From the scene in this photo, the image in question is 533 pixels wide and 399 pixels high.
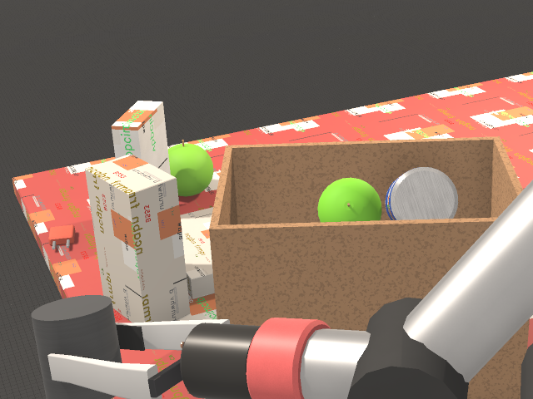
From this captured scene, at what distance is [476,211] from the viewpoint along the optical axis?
1112mm

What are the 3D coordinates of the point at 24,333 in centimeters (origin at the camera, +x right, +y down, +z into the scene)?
(-56.7, 31.5, 231.8)

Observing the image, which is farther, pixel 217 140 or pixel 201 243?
pixel 217 140

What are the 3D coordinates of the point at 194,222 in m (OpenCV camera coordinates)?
(-0.098, 0.031, 1.352)

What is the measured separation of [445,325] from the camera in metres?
0.64

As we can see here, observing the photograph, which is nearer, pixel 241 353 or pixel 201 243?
pixel 241 353

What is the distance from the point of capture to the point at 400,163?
1090mm

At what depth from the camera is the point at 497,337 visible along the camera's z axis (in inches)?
25.21

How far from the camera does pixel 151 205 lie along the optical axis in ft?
3.64

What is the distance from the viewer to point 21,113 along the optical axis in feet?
12.02

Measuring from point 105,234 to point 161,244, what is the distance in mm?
77

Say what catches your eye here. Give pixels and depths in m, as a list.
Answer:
- box (139,239): 1.113 m
- charger (62,235): 1.372 m

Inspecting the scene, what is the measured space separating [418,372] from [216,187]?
0.92 m

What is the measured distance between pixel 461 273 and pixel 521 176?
2.933 ft

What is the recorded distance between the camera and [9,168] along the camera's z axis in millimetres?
3207

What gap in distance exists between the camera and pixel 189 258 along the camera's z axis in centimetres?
126.1

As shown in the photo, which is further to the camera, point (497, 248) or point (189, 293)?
point (189, 293)

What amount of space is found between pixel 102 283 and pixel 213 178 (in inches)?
14.90
